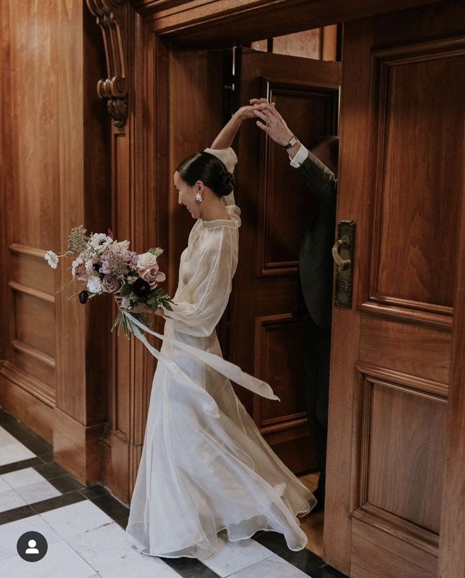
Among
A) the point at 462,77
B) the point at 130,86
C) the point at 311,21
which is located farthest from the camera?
the point at 130,86

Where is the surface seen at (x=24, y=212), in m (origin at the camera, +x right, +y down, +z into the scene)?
(-1.26, -0.46, 4.23)

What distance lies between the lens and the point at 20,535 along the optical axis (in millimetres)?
2971

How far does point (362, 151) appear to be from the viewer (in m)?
2.42

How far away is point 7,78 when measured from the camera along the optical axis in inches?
168

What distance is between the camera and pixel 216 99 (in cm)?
316

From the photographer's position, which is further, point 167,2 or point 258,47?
point 258,47

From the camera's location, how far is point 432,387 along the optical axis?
2289 millimetres

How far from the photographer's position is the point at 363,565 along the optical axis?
2607 millimetres

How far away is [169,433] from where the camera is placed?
2832 mm

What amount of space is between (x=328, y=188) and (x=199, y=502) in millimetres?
1371

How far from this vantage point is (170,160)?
3098mm

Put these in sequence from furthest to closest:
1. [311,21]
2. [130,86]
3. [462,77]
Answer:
1. [130,86]
2. [311,21]
3. [462,77]

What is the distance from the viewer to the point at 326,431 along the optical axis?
128 inches

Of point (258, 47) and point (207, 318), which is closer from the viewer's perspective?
point (207, 318)

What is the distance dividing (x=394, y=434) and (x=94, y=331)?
1.61 metres

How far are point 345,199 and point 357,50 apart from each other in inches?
20.3

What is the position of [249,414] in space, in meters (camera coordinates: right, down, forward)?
(0.08, 0.60, 3.34)

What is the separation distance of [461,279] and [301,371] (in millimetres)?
1787

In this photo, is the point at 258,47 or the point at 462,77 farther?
the point at 258,47

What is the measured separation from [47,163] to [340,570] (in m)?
2.53

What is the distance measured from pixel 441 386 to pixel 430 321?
217 mm

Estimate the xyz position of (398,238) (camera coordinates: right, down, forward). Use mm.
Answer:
(562, -171, 2365)
